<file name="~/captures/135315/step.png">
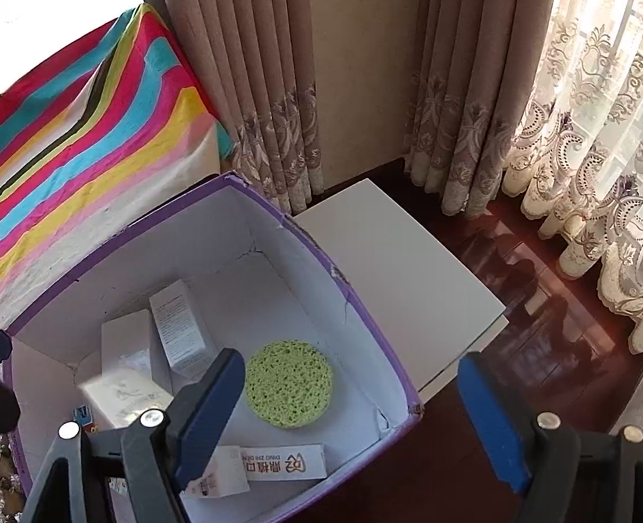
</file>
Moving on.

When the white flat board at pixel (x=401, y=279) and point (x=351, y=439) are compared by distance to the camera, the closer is point (x=351, y=439).
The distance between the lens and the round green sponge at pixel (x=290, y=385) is two hundred sixty millimetres.
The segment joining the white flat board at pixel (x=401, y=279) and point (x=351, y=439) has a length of one hundred sixty-eight millimetres.
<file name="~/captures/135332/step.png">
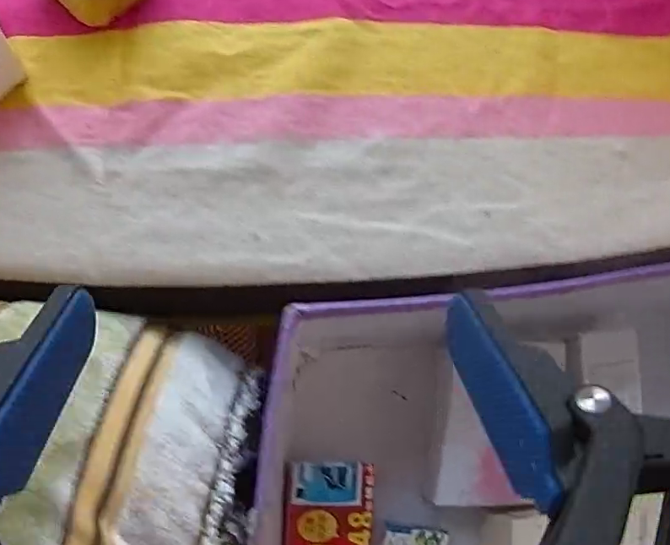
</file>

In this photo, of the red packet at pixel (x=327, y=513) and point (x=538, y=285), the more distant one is the red packet at pixel (x=327, y=513).
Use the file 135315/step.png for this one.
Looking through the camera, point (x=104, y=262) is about two hundred forty-six millimetres away.
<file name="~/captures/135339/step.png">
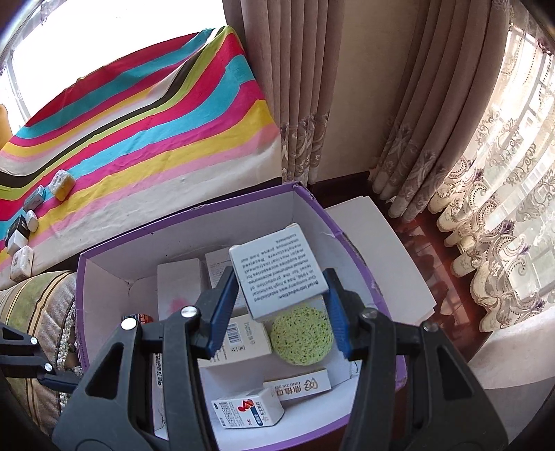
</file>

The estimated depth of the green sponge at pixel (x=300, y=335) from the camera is two hundred thirty millimetres.
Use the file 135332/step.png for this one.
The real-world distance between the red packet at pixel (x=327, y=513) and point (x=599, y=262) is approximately one hundred sixty-seven millimetres.
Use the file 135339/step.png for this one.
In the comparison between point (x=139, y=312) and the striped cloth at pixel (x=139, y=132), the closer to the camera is point (x=139, y=312).
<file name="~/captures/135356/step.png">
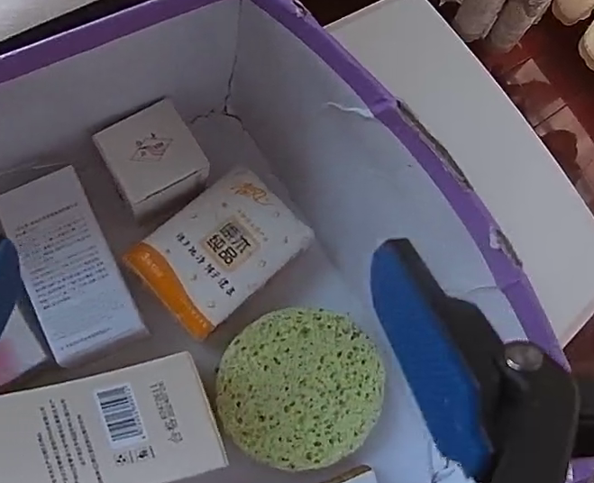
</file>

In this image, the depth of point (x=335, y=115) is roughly two hundred fourteen millimetres.
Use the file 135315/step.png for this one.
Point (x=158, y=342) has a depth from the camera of two hundred eighty-four millimetres.
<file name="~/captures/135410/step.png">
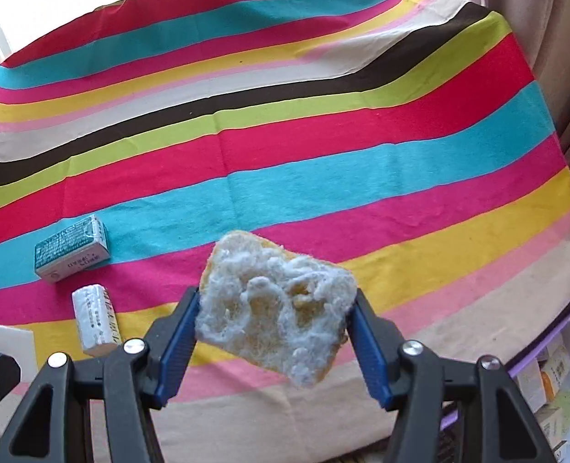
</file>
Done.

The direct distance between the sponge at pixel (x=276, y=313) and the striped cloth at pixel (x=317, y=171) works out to one hundred seventy millimetres.
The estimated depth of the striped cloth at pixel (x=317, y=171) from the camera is two hundred forty-four millimetres.
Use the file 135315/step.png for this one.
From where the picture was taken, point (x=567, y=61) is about four hundred sixty-nine millimetres away.
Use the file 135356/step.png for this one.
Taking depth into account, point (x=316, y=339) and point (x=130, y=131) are one hundred twenty-nine millimetres apart.
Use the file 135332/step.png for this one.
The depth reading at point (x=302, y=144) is two hundred four millimetres.
